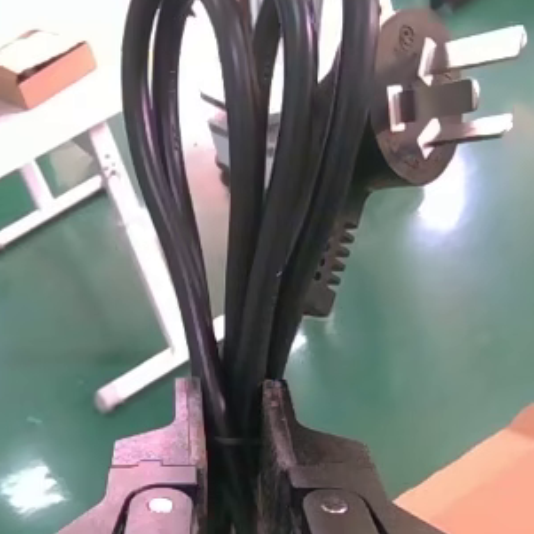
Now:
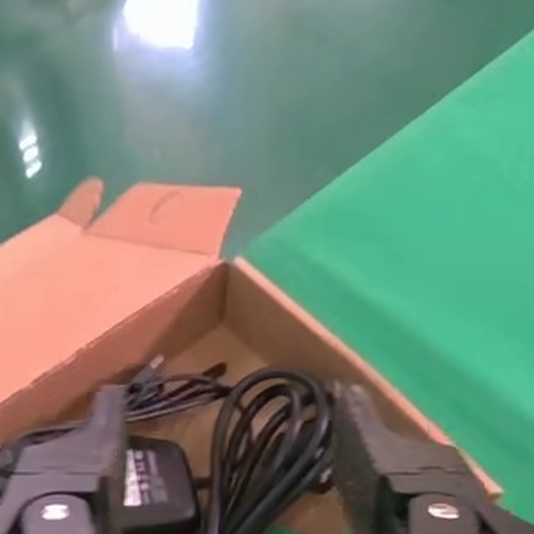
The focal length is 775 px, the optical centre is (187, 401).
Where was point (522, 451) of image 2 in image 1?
out of view
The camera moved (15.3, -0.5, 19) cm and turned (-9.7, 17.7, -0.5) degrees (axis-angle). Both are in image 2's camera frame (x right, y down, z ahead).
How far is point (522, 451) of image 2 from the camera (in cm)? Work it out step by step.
Match in image 1: out of view, so can't triangulate
Depth by eye ≈ 39.8 cm
